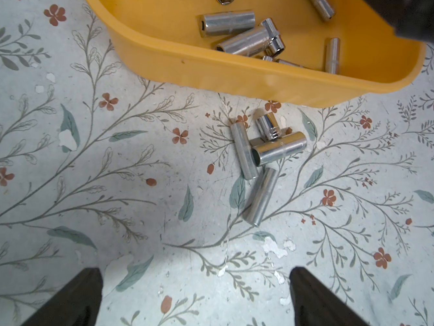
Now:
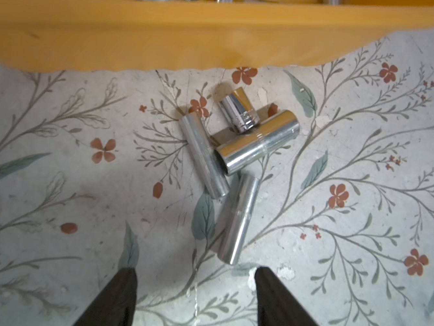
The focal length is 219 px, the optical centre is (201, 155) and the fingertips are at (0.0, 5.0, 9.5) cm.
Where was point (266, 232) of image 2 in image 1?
[278, 213]
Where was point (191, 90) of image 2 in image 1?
[238, 109]
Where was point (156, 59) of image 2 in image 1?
[226, 86]
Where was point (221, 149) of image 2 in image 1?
[256, 147]
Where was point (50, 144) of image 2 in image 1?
[148, 125]
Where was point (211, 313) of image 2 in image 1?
[236, 262]
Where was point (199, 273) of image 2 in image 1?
[231, 231]
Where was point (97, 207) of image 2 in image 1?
[171, 172]
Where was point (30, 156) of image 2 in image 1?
[135, 131]
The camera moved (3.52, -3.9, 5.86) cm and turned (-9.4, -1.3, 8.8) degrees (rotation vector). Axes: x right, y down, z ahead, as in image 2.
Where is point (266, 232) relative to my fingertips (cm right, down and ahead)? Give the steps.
Match in image 1: (278, 213)
Lens distortion: small
Without the rotation = (278, 213) rotated by (9.4, 1.3, -8.8) degrees = (287, 164)
Disparity in y = 164 − 232 = -68 px
Pixels from centre = 164 − 155 = 9 px
Depth = (focal length × move down − pixels from centre × move ahead) ÷ disparity = (219 × (-3.9) − 9 × 5.86) ÷ (-68) = (-854.1 − 52.74) ÷ (-68) = -906.84 ÷ (-68) = 13.3 cm
Right of the camera ≈ 4.0 cm
Down from the camera ≈ 4.4 cm
Offset = (right, down, depth) − fingertips = (4.0, 4.4, 13.3) − (0.0, 5.0, 9.5) = (4.0, -0.6, 3.8) cm
If I closed now, would that point be between the fingertips? no
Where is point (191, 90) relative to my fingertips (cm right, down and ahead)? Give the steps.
Match in image 1: (238, 109)
Lens distortion: small
Without the rotation = (238, 109) rotated by (9.4, 1.3, -8.8) degrees = (234, 64)
Disparity in x = 234 − 191 = 43 px
Pixels from centre = 234 − 201 = 33 px
Depth = (focal length × move right − pixels from centre × move ahead) ÷ disparity = (219 × 3.52 − 33 × 5.86) ÷ 43 = (770.88 − 193.38) ÷ 43 = 577.5 ÷ 43 = 13.4 cm
Right of the camera ≈ -0.6 cm
Down from the camera ≈ -3.7 cm
Offset = (right, down, depth) − fingertips = (-0.6, -3.7, 13.4) − (0.0, 5.0, 9.5) = (-0.6, -8.7, 3.9) cm
If I closed now, would that point be between the fingertips? no
